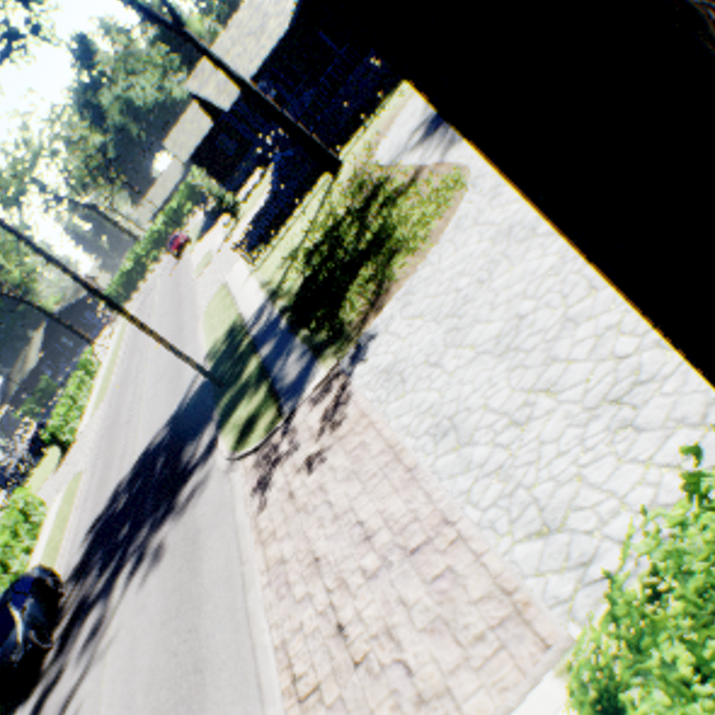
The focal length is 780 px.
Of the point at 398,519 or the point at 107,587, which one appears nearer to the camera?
the point at 398,519

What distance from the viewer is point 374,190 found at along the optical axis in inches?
911

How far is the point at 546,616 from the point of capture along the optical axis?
6902 millimetres

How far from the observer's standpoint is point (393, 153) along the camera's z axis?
80.0ft

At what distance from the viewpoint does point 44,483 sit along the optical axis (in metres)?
46.4

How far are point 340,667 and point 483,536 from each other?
2.29 metres

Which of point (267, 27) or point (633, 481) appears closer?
point (633, 481)

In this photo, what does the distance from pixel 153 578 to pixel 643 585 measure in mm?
12690

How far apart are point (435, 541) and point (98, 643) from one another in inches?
443

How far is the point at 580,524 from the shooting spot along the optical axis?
7.40 m

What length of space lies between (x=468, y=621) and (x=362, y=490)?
3.89m

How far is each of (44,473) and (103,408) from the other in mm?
8802

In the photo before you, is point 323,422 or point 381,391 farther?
point 323,422

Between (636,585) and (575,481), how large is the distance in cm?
159

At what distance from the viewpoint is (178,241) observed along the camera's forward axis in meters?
67.2

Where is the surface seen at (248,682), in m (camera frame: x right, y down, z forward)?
(-1.52, 4.52, 10.20)

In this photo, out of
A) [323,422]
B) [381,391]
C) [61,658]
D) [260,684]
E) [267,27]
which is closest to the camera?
[260,684]

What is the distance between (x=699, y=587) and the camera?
129 inches

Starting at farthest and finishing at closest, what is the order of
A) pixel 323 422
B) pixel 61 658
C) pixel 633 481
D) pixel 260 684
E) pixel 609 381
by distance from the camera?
pixel 61 658 → pixel 323 422 → pixel 260 684 → pixel 609 381 → pixel 633 481

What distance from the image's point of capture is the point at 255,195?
49.7 m

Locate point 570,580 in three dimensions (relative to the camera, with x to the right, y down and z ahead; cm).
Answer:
(189, 203, 701)

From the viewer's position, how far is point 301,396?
16.2m

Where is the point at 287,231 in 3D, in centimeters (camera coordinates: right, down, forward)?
(-291, -483, 3139)
